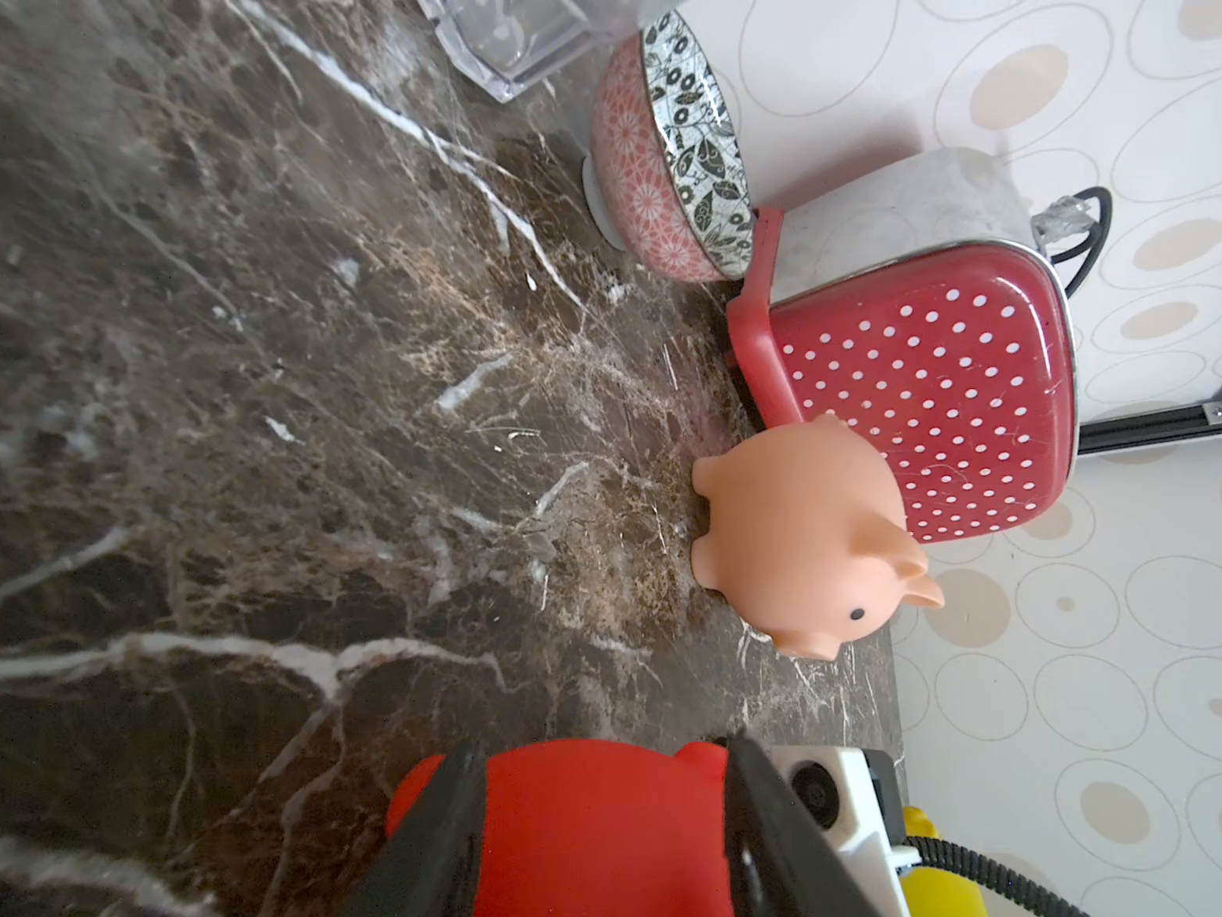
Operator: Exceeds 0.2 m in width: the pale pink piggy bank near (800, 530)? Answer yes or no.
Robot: no
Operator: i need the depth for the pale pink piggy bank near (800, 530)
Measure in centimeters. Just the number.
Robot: 25.8
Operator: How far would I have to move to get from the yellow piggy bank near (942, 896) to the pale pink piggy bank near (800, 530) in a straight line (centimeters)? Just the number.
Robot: 22.8
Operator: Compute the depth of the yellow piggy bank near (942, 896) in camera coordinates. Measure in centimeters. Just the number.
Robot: 30.1
